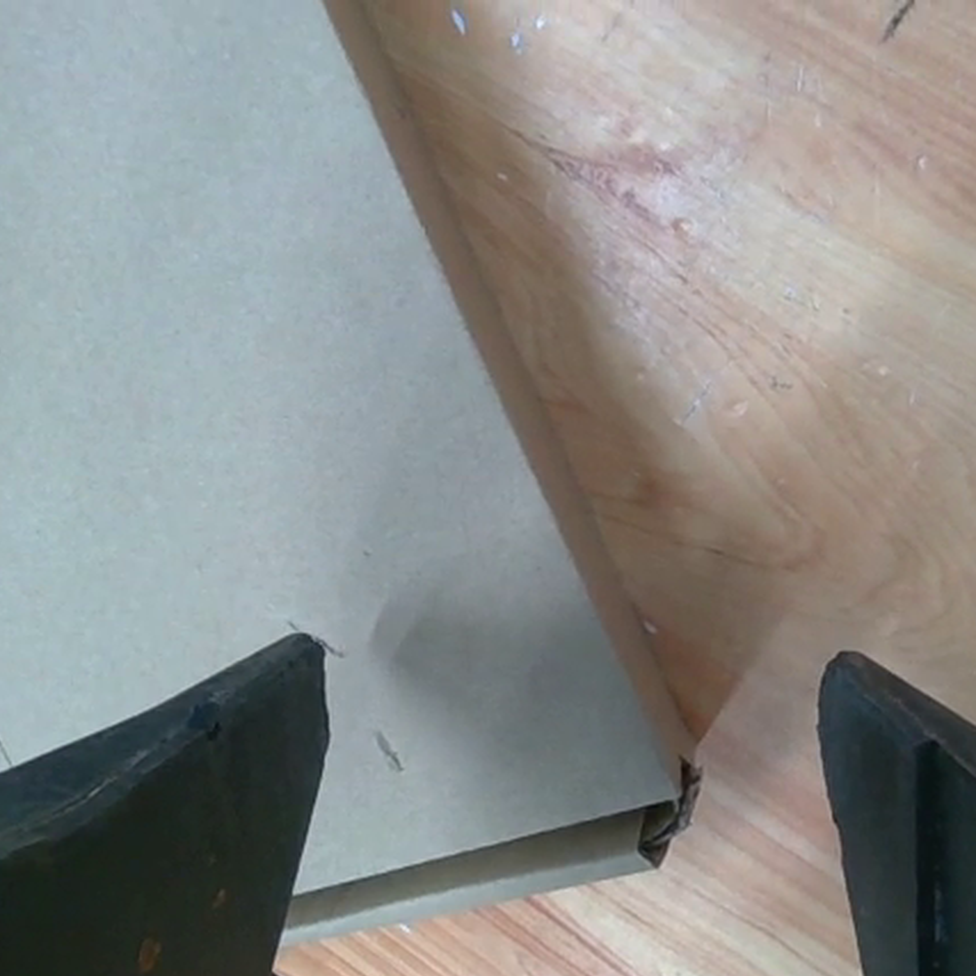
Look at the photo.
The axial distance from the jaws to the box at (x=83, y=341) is 0.05 metres.
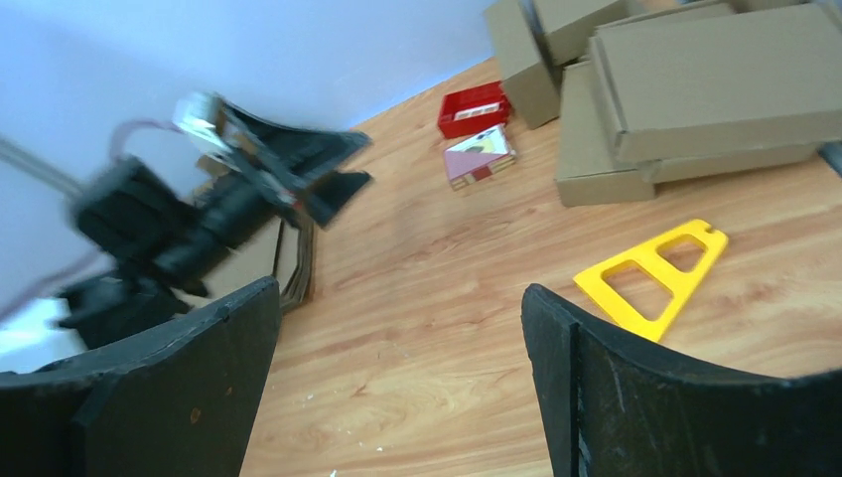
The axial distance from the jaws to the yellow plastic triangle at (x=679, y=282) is 0.13 metres.
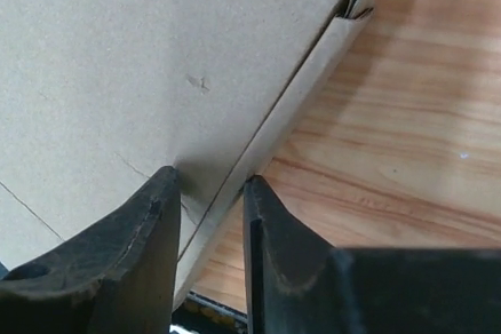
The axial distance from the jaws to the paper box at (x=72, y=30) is 0.03 metres.
